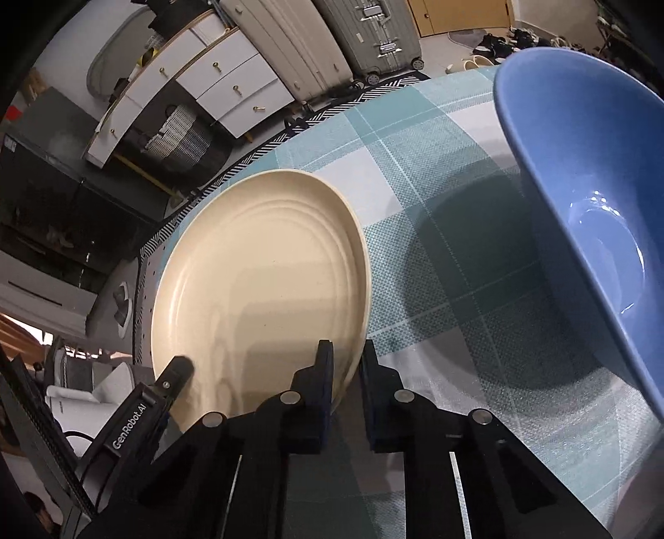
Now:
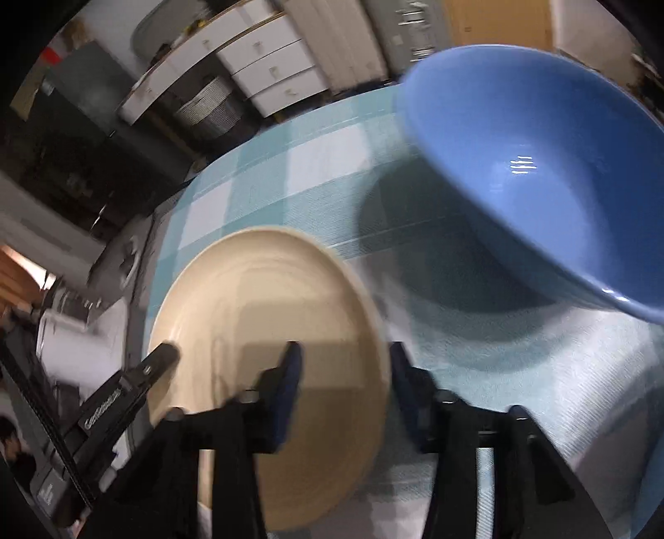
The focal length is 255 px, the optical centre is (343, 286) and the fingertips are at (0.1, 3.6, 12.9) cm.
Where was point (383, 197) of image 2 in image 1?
[429, 253]
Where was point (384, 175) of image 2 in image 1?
[424, 219]
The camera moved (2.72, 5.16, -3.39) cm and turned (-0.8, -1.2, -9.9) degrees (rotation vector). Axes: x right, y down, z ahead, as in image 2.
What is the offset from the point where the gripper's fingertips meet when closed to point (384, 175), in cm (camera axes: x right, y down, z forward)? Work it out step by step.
In image 1: (424, 219)
Lens distortion: small
Corrected for the turn = (424, 219) rotated by (0.8, 1.2, 9.9) degrees = (441, 230)
Shift in x = 441 - 384 = 57 px
Pixels from centre = 441 - 343 = 98 px
Depth = (focal length · move right - pixels from centre · move ahead) / shift = (255 · 2.72 - 98 · (-3.39)) / 57 = (693.6 - (-332.22)) / 57 = 1025.82 / 57 = 18.0 cm
Right of the camera ≈ 3.1 cm
Down from the camera ≈ -8.6 cm
From the fingertips = (right, down, depth) - fingertips = (3.1, -8.6, 18.0) - (0.1, 3.6, 12.9) = (3.0, -12.2, 5.1) cm
Between the fingers? no
